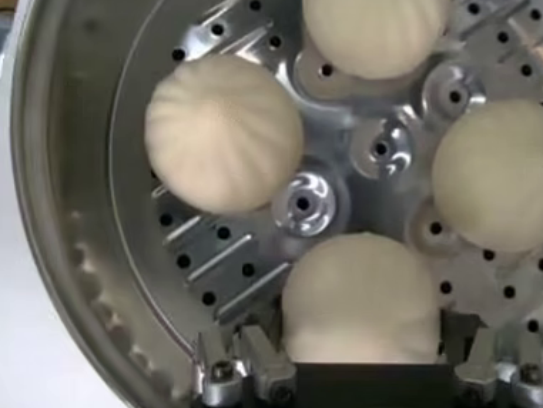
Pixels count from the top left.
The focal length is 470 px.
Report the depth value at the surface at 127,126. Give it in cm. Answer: 25.8 centimetres
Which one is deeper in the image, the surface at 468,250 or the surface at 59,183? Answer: the surface at 468,250
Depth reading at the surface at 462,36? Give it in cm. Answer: 25.3 centimetres
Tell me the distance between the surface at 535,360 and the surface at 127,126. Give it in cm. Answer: 21.7 centimetres
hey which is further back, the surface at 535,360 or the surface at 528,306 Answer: the surface at 528,306
